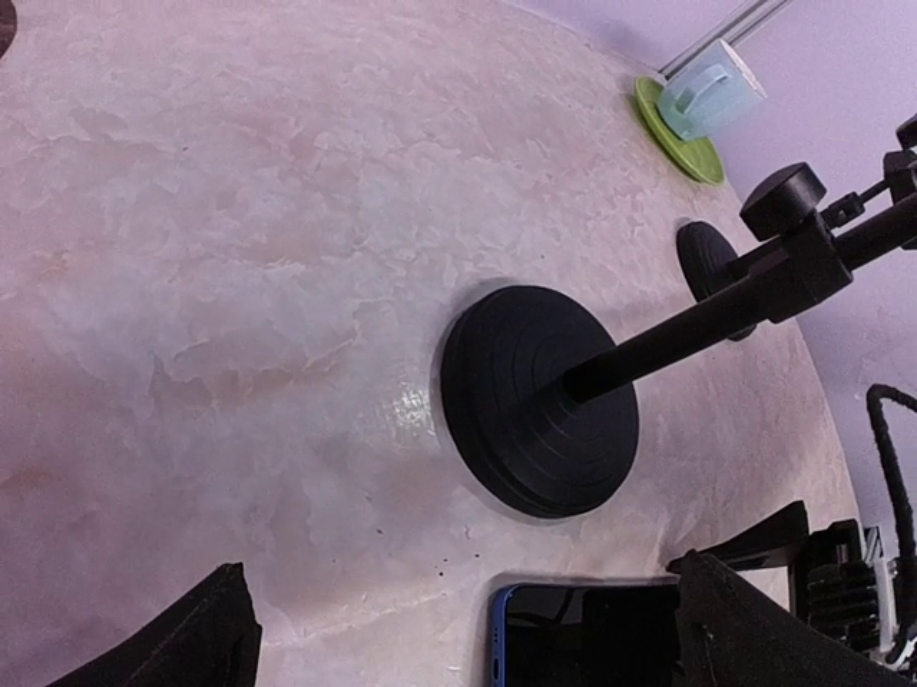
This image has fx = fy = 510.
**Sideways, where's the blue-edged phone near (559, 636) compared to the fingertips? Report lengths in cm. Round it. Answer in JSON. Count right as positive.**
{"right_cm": 4}

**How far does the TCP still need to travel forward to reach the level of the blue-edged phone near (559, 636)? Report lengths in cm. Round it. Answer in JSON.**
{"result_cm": 5}

